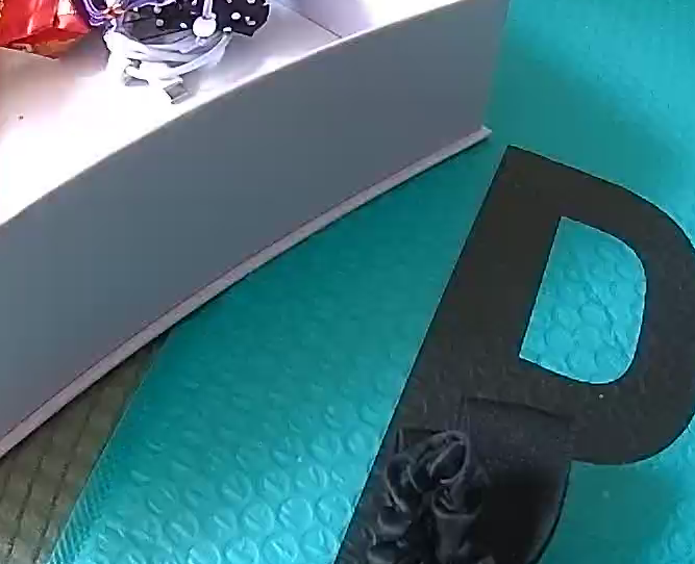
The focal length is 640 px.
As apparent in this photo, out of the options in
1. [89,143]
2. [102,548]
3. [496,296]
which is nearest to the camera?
[102,548]

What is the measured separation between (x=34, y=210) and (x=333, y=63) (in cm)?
9.1

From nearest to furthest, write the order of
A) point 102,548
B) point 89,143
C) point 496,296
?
point 102,548
point 496,296
point 89,143

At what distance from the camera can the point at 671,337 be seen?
0.204 meters

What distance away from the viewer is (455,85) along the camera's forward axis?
22.5cm

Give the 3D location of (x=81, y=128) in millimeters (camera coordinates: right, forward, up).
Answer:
(-118, 263, 72)

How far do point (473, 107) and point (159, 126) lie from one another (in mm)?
130

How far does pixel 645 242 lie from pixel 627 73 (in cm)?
12.2

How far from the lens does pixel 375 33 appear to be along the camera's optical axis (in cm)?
18.2

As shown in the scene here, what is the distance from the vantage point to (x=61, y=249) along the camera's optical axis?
15.6 centimetres

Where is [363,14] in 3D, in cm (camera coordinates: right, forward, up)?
(0.3, 27.3, 12.2)

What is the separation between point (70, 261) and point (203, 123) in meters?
0.050

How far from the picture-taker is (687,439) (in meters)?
0.180

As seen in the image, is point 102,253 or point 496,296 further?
point 496,296

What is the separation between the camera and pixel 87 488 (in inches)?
6.82

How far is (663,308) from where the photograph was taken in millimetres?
212

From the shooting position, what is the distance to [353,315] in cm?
20.6

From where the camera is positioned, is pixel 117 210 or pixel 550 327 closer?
pixel 117 210

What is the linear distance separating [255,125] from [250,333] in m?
0.065

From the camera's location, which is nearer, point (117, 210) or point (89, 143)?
point (117, 210)

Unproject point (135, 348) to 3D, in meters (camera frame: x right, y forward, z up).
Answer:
(-0.067, 0.196, -0.018)

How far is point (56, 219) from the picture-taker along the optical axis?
5.88 inches

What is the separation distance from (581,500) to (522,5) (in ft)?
0.919
